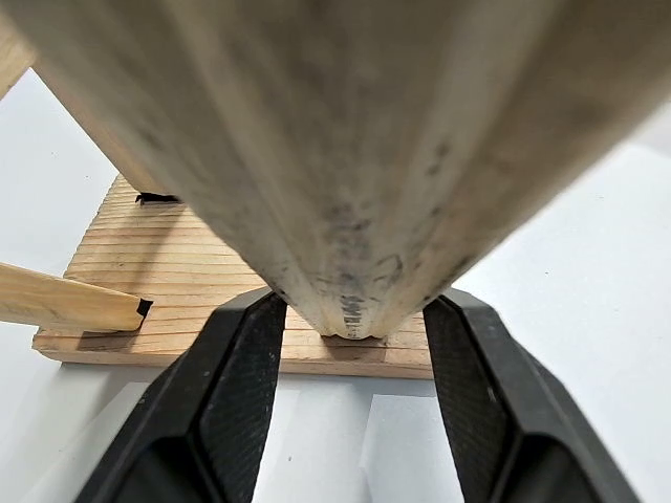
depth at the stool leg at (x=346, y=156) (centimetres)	3
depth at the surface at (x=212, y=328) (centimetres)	7
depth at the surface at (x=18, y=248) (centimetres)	21
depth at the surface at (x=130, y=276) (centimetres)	15
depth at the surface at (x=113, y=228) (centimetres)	17
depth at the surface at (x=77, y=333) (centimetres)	14
